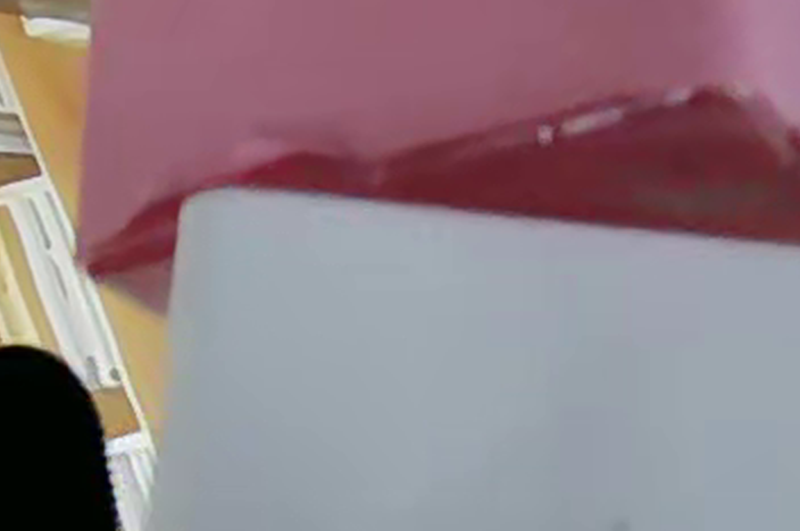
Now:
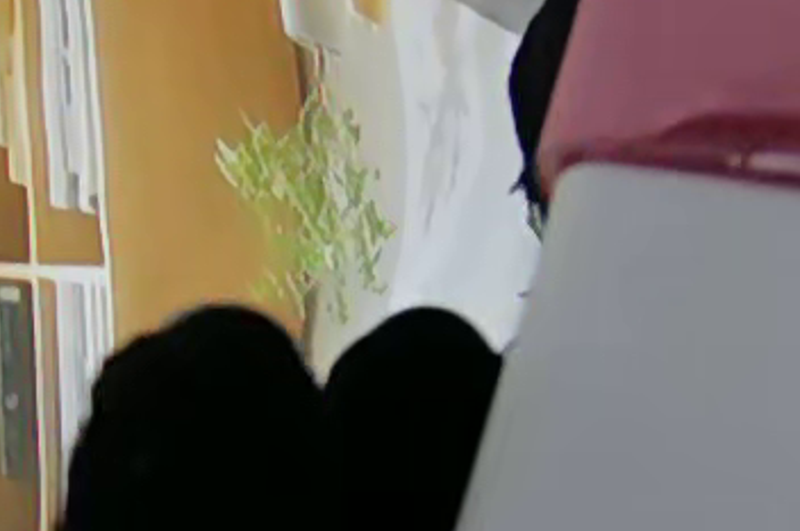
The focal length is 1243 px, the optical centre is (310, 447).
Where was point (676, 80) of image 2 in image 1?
moved
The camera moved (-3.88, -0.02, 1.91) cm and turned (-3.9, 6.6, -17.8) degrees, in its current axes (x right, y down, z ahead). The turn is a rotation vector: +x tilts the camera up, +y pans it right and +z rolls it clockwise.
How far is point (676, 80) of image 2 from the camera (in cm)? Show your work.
Same point in image 1: it moved, so can't triangulate
Depth by eye ≈ 8.4 cm
